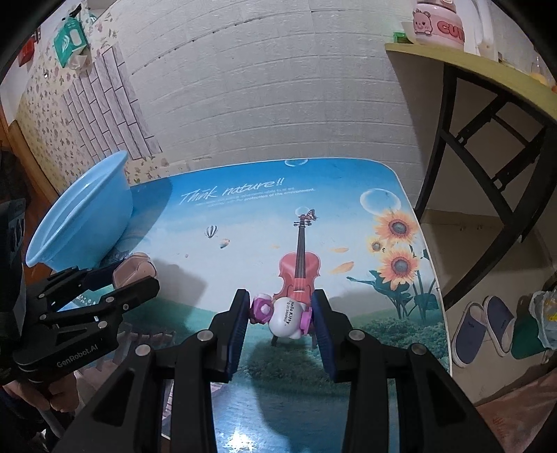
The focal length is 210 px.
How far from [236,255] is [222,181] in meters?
0.150

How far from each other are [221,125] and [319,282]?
721 millimetres

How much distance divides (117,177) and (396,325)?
356 millimetres

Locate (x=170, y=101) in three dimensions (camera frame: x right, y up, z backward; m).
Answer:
(-0.412, 0.517, -0.603)

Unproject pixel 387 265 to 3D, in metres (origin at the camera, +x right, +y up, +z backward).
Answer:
(0.095, -0.023, -0.170)

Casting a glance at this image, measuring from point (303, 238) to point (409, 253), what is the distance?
10.4 cm

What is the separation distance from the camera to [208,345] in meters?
0.067

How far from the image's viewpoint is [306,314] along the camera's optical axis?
0.345ft

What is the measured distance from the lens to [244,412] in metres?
0.110

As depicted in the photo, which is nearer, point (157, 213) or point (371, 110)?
point (157, 213)

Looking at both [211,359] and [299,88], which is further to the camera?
[299,88]

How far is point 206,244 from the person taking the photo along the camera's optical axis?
22.1cm

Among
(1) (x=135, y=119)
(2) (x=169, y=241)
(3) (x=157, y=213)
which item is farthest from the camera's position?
(1) (x=135, y=119)

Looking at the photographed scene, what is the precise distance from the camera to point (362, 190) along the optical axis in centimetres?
24.0

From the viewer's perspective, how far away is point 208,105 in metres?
0.616

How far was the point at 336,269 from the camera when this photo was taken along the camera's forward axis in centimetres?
17.7

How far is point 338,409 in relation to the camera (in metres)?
0.103
